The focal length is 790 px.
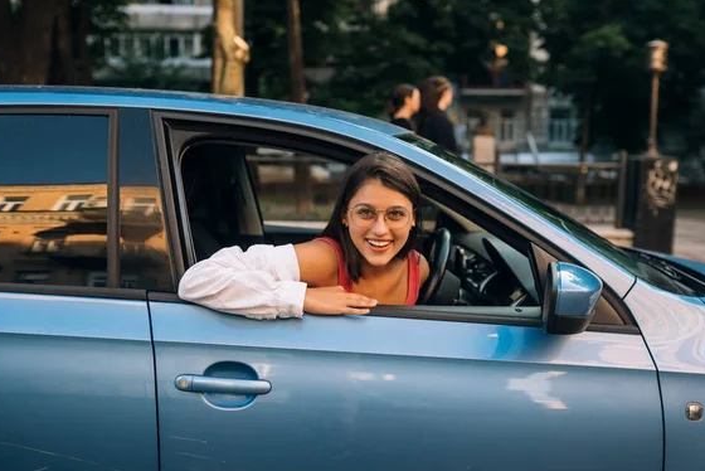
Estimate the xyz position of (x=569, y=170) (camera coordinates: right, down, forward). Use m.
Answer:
(2.98, -0.89, 10.73)

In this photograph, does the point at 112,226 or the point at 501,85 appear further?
the point at 501,85

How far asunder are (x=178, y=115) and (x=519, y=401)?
1.25m

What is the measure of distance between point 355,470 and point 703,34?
2608 cm

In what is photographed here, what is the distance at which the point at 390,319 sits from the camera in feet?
7.04

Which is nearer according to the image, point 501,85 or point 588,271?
point 588,271

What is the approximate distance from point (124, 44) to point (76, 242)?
36.6 meters

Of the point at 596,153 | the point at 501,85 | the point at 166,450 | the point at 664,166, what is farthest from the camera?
the point at 501,85

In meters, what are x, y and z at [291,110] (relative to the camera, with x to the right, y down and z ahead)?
(-0.19, -0.38, 2.38)

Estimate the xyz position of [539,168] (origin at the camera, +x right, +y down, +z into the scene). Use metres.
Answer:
(2.62, -0.94, 10.95)

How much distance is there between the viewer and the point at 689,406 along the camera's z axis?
2047mm

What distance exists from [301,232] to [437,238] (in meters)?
1.17

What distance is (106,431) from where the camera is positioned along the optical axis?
201 cm

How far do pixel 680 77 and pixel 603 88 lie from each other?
130 inches

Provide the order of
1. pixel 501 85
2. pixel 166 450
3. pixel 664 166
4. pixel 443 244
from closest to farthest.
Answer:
pixel 166 450 → pixel 443 244 → pixel 664 166 → pixel 501 85

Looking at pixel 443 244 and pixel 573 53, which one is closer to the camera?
pixel 443 244

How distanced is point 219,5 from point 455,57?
1631cm

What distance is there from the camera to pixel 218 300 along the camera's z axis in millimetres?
2086

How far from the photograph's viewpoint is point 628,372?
2.07 meters

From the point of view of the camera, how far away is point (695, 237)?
15.6 meters

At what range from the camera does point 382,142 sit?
2296mm

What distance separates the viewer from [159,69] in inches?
1124

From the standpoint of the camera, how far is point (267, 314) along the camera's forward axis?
6.89 ft
